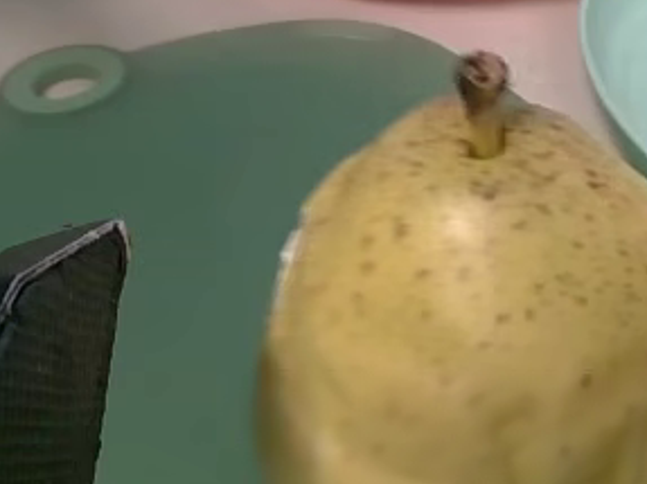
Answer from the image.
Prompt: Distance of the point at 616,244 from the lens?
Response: 0.094 meters.

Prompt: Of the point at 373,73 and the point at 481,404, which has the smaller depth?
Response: The point at 481,404.

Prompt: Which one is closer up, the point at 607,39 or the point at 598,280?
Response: The point at 598,280.

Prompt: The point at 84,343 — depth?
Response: 0.087 meters.

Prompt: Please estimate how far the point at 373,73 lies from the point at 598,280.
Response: 0.170 meters.

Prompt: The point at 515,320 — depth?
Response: 0.092 meters.

